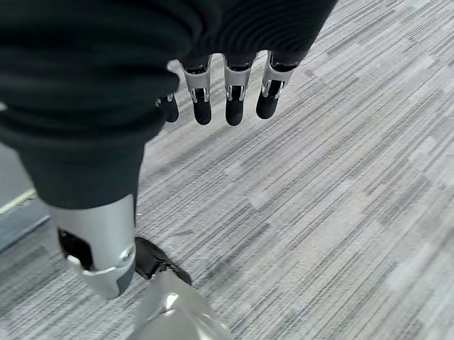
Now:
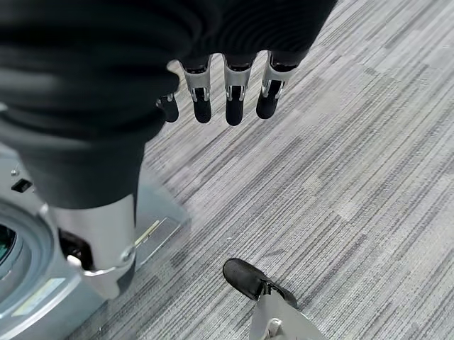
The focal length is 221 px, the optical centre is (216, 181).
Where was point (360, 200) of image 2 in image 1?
[272, 192]
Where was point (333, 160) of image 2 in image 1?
[257, 151]
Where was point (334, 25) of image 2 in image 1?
hidden
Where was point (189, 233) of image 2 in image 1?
hidden
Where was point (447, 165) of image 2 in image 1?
[351, 171]
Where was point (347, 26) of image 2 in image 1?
hidden
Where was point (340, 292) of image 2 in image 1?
[235, 275]
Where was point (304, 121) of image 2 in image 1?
hidden
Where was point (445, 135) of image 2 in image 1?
[356, 145]
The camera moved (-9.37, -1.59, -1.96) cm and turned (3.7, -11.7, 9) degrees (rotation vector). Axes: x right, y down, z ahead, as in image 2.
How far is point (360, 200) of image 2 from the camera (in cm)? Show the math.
Match in image 1: (272, 192)
Lens distortion: small
Corrected for the turn = (272, 192) rotated by (-3.7, 11.7, -9) degrees = (326, 194)
Parallax in x = 326 - 360 = -34 px
Pixels from centre = 326 - 216 = 110 px
Depth = (focal length · move right - pixels from centre · move ahead) / parallax = (221 · (-9.37) - 110 · (-1.96)) / (-34) = (-2070.77 - (-215.6)) / (-34) = -1855.17 / (-34) = 54.6 cm
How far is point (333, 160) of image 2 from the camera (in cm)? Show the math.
Match in image 1: (257, 151)
Lens distortion: small
Corrected for the turn = (257, 151) rotated by (-3.7, 11.7, -9) degrees = (301, 154)
Parallax in x = 301 - 333 = -32 px
Pixels from centre = 301 - 216 = 85 px
Depth = (focal length · move right - pixels from centre · move ahead) / parallax = (221 · (-9.37) - 85 · (-1.96)) / (-32) = (-2070.77 - (-166.6)) / (-32) = -1904.17 / (-32) = 59.5 cm
